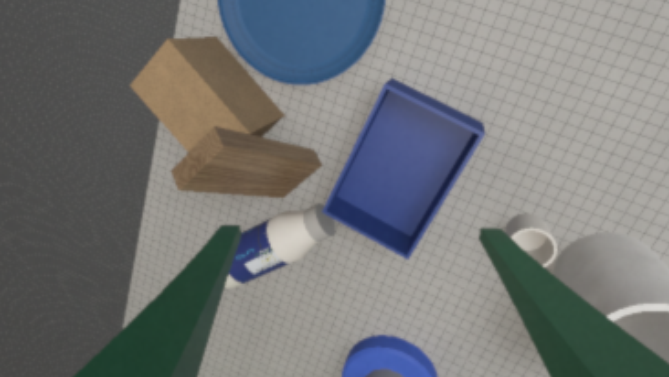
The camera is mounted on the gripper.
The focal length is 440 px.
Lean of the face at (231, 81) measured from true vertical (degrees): 0 deg
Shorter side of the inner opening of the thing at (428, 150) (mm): 73 mm
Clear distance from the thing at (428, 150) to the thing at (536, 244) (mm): 56 mm
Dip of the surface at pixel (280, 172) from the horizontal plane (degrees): 61 deg
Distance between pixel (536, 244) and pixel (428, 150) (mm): 112 mm
